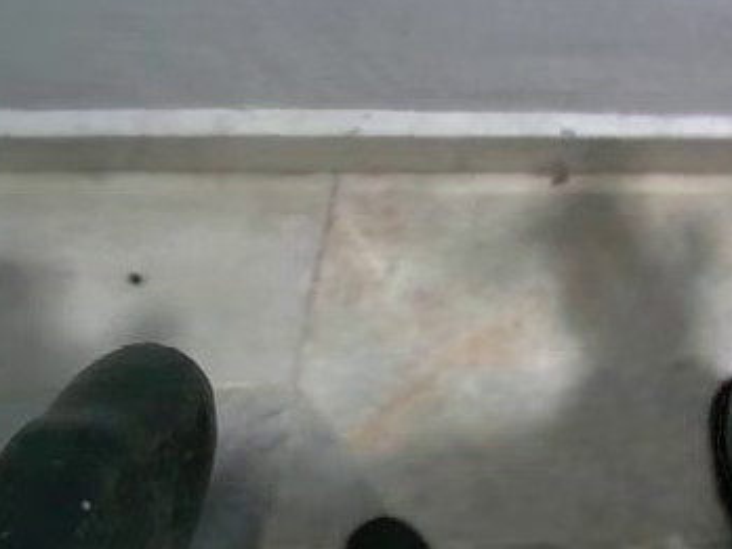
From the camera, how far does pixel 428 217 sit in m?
0.67

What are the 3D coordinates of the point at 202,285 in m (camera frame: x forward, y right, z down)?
(0.686, -0.127, 0.009)

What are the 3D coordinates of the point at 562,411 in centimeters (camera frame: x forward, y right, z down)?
(64.1, 15.0, 10.4)

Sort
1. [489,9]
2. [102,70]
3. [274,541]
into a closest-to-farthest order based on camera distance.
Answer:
[489,9], [102,70], [274,541]

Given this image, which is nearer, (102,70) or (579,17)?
(579,17)

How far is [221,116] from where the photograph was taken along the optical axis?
594 millimetres

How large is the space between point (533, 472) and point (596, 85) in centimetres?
29.3

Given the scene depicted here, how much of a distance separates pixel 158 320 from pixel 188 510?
606 mm

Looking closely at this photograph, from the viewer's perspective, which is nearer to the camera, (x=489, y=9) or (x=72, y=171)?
(x=489, y=9)

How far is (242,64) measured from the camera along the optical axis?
1.691ft

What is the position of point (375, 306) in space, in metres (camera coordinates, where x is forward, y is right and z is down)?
(0.667, 0.008, 0.025)

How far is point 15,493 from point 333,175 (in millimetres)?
619

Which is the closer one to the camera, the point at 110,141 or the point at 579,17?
the point at 579,17

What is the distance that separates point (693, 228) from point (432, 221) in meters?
0.20

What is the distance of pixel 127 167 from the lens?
684mm

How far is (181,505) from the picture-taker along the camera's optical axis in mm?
91

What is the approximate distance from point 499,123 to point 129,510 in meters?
0.53

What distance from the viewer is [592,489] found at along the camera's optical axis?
25.13 inches

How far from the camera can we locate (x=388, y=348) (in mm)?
664

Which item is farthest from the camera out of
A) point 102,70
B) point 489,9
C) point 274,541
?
point 274,541

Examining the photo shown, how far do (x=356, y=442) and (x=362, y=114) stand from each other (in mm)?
248

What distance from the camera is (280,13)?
454mm

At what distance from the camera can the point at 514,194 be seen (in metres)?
0.67
